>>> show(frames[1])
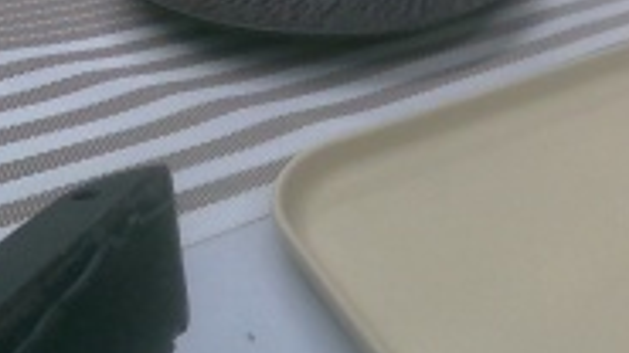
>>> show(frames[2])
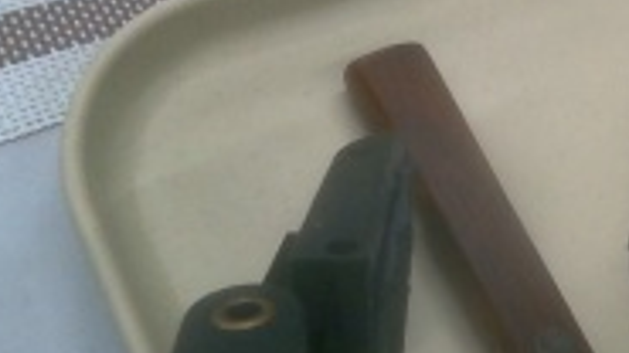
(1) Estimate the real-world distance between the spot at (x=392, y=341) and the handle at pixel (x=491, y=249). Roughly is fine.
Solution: Roughly 5 centimeters in a straight line.
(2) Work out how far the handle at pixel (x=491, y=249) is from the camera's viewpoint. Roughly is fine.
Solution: 12 centimeters or so.
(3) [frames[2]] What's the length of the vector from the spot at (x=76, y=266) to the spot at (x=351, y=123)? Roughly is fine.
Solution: Best guess: 5 centimeters.
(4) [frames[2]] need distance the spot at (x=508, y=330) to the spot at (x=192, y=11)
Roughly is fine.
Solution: ~8 centimeters
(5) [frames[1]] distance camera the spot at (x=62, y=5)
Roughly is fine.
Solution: 37 centimeters, roughly.
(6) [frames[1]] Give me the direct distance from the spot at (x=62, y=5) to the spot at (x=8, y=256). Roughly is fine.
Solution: My estimate is 32 centimeters.
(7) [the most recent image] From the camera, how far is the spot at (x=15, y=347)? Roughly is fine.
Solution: That's 12 centimeters.
